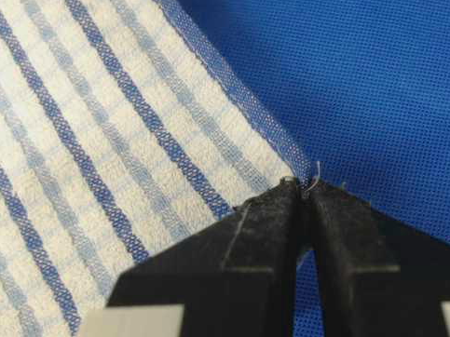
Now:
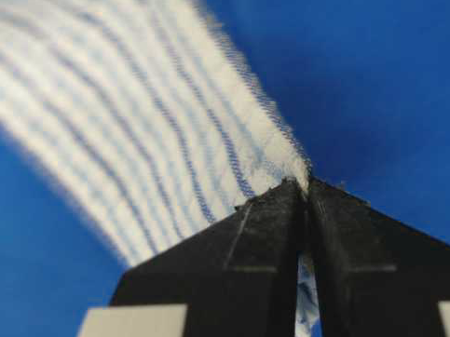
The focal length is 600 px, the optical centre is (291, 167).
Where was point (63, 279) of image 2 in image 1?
out of view
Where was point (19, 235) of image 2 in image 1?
out of view
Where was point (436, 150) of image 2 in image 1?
[295, 16]
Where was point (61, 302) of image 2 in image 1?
out of view
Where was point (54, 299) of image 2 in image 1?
out of view
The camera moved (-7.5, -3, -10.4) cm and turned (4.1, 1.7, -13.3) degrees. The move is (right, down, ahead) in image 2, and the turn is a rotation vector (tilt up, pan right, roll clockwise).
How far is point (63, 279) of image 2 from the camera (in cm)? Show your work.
In image 1: out of view, so can't triangulate
Depth: about 29.7 cm
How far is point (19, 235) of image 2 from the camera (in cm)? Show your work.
In image 1: out of view, so can't triangulate
Depth: about 29.9 cm
